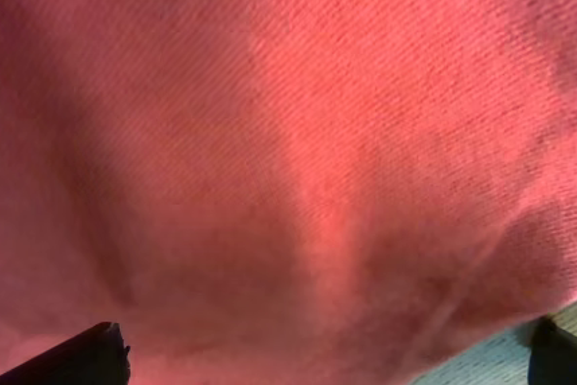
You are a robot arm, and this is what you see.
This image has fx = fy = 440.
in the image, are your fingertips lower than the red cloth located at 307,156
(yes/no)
Yes
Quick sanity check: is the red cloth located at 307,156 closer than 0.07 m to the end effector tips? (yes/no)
Yes
